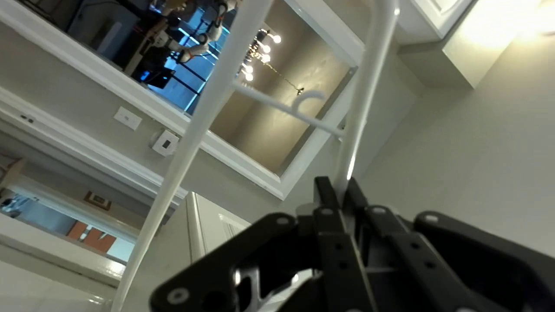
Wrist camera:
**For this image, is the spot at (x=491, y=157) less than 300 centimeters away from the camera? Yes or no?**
yes

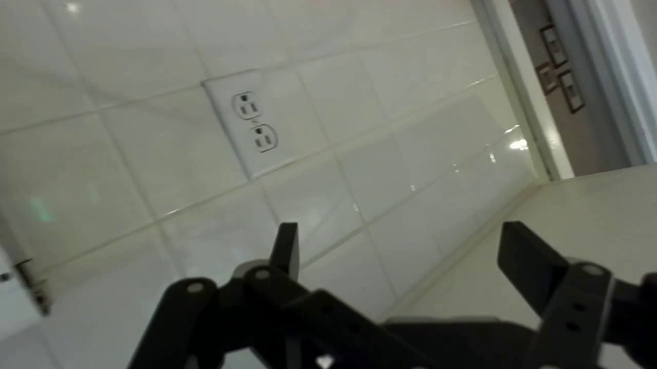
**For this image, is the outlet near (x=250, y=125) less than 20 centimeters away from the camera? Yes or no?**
no

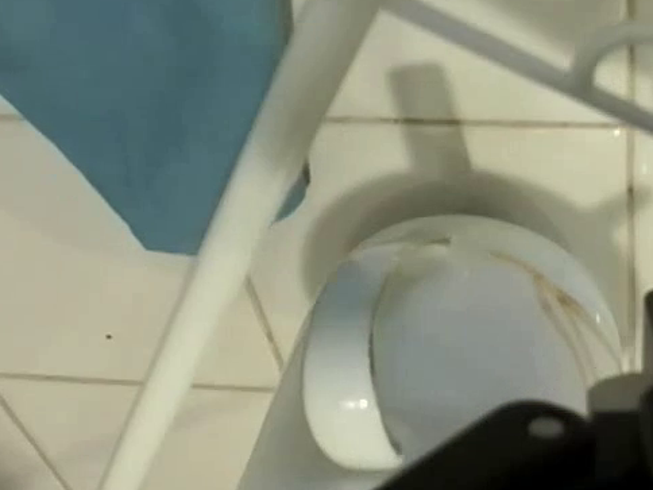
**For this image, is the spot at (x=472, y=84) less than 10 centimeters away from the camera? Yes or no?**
no

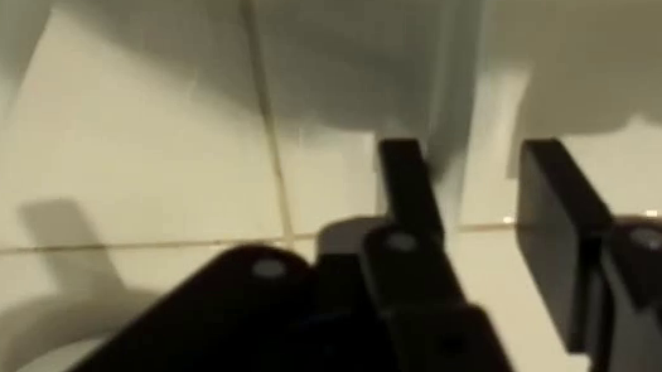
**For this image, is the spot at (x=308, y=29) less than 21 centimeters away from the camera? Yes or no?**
yes

